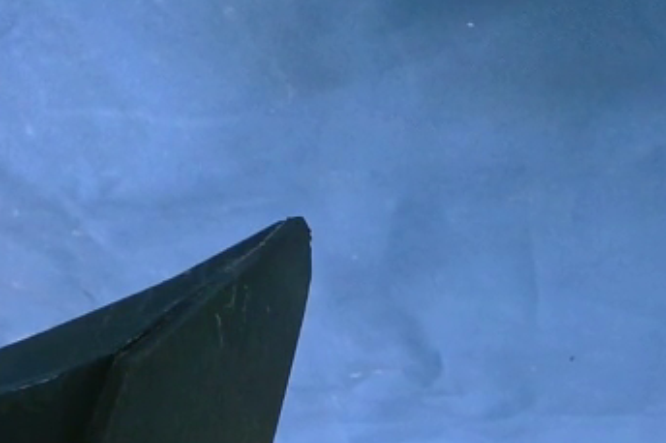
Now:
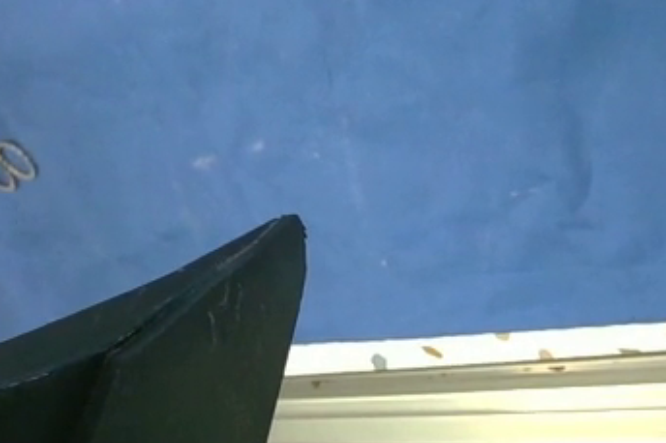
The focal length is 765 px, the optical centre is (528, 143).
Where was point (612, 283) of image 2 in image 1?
[482, 430]
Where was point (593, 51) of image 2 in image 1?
[419, 277]
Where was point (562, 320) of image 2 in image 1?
out of view
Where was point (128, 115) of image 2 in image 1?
out of view
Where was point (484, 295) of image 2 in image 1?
[344, 438]
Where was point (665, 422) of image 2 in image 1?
out of view
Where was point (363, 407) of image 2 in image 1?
out of view
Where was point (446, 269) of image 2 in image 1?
[294, 422]
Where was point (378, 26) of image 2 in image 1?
[133, 258]
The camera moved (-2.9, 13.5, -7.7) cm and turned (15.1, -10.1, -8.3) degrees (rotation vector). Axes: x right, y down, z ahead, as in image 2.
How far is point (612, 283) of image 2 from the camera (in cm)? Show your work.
Same point in image 1: (482, 430)
Lens distortion: small
Corrected for the turn = (482, 430) rotated by (-15.1, 10.1, 8.3) degrees = (557, 690)
Parallax in y = 690 − 283 = 407 px
Pixels from centre = 690 − 143 = 547 px
Depth = (focal length × move down − pixels from centre × move ahead) / parallax = (765 × 13.5 − 547 × (-7.7)) / 407 = (10327.5 − (-4211.9)) / 407 = 14539.4 / 407 = 35.7 cm
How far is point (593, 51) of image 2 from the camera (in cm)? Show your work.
Same point in image 1: (419, 277)
Lens distortion: small
Corrected for the turn = (419, 277) rotated by (-15.1, 10.1, 8.3) degrees = (517, 488)
Parallax in y = 488 − 51 = 437 px
Pixels from centre = 488 − 143 = 345 px
Depth = (focal length × move down − pixels from centre × move ahead) / parallax = (765 × 13.5 − 345 × (-7.7)) / 437 = (10327.5 − (-2656.5)) / 437 = 12984 / 437 = 29.7 cm
